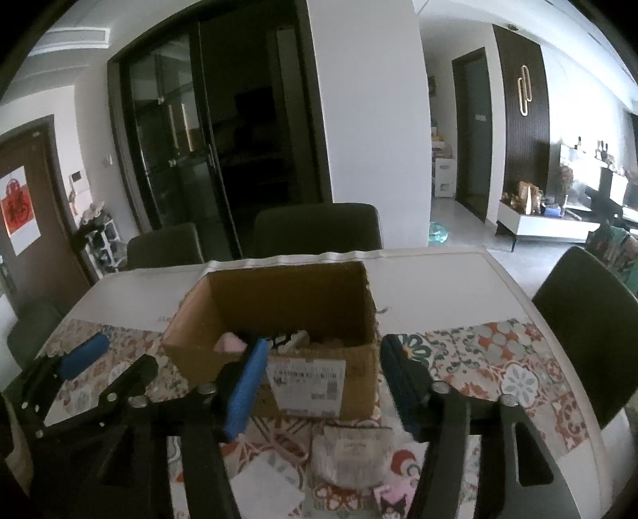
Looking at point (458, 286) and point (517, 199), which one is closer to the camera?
point (458, 286)

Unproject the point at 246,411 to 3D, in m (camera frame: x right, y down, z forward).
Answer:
(-0.031, 0.056, 0.087)

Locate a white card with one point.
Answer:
[267,491]

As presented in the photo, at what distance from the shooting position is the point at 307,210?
66.6cm

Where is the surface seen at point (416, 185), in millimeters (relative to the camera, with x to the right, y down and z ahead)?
(550, -522, 1302)

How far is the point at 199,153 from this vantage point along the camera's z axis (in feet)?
4.463

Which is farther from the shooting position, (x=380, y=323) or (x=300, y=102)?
(x=300, y=102)

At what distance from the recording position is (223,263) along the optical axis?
0.685m

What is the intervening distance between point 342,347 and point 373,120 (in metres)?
1.224

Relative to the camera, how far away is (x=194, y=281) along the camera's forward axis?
2.046 ft

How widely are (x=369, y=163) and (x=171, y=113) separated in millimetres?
1397

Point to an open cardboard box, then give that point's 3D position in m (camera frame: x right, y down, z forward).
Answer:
[319,379], at (-0.003, 0.100, 0.222)

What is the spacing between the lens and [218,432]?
6.3 cm

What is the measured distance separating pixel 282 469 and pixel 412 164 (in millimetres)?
1441

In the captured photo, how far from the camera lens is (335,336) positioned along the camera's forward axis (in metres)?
0.380

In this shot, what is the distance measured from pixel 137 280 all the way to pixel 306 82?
4.086 ft

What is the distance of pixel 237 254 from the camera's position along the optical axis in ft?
5.844

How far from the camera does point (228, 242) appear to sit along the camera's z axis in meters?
1.728

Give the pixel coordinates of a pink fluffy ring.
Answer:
(231, 343)

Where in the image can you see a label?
[351,451]

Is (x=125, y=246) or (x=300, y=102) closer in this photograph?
(x=300, y=102)
